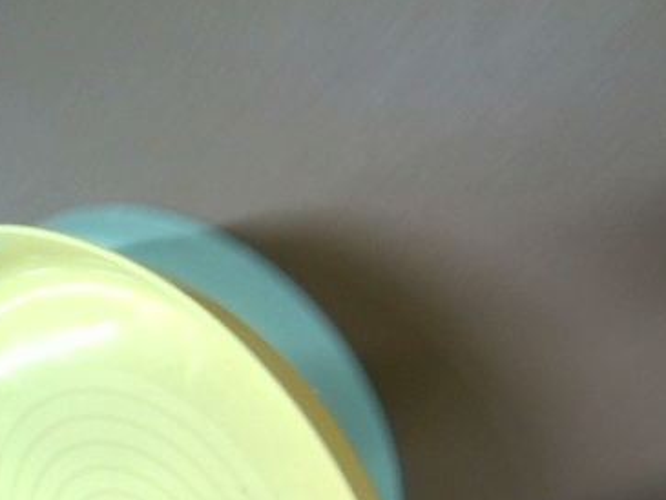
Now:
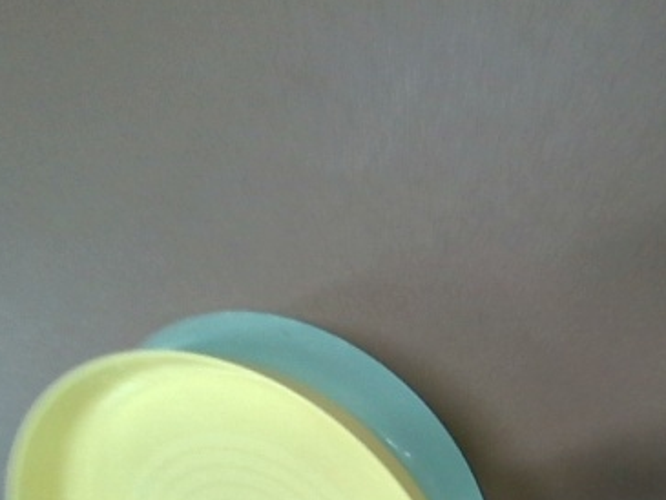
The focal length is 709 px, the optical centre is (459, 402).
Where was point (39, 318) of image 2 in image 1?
out of view
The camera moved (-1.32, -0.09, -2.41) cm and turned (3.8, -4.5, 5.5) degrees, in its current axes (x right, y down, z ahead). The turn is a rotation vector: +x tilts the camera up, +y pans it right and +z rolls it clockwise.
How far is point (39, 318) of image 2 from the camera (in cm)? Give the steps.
In image 1: out of view, so can't triangulate
Estimated depth ≈ 29.4 cm
